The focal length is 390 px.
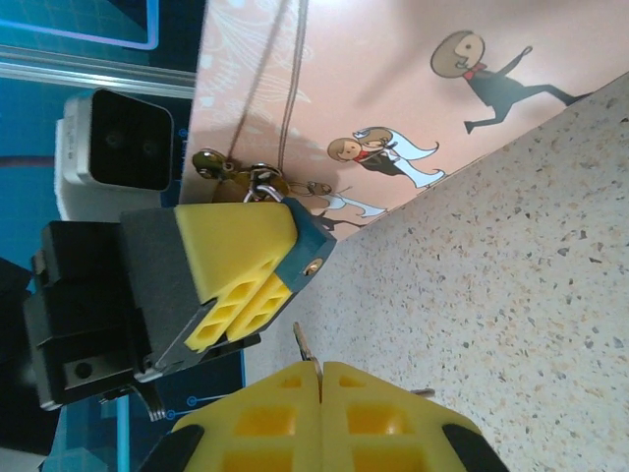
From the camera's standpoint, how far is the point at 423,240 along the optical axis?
0.225 m

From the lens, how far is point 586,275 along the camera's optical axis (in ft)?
0.457

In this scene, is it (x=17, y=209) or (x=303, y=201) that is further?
(x=17, y=209)

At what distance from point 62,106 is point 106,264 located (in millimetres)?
747

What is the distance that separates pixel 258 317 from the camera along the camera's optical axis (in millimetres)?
167

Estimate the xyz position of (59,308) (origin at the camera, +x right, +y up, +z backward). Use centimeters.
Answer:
(-9.3, -2.5, -13.8)

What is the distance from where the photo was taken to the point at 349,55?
0.090 metres

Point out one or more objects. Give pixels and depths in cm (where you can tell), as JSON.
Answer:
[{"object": "key", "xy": [304, 342]}, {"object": "padlock", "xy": [313, 246], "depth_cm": 12.8}]

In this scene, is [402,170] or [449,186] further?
[449,186]

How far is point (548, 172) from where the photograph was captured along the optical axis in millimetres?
152

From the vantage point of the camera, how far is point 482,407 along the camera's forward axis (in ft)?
0.605

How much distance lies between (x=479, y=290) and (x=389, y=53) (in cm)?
13.4

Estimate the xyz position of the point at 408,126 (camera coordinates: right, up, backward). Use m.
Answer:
(0.026, 0.032, -0.109)

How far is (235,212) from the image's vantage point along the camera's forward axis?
0.129 m

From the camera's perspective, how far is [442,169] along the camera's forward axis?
0.423ft

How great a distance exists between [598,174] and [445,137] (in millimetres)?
65

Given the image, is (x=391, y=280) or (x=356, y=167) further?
(x=391, y=280)
